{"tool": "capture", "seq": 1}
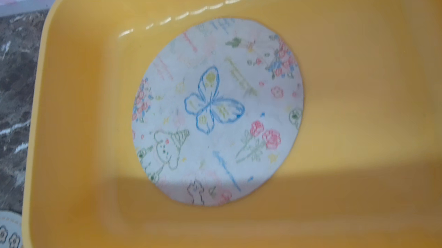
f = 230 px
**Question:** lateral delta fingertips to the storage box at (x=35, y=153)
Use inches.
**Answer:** left: 6.6

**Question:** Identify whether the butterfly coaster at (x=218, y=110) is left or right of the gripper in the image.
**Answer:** left

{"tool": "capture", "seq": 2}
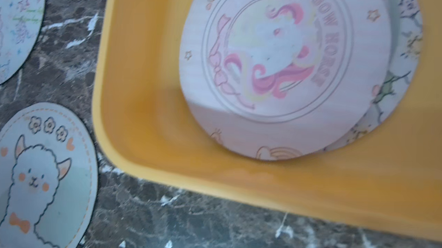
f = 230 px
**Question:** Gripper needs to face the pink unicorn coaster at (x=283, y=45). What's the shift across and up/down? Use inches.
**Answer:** right: 1.5, then up: 1.8

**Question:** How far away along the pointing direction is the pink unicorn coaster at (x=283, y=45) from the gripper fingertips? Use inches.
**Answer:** 5.4

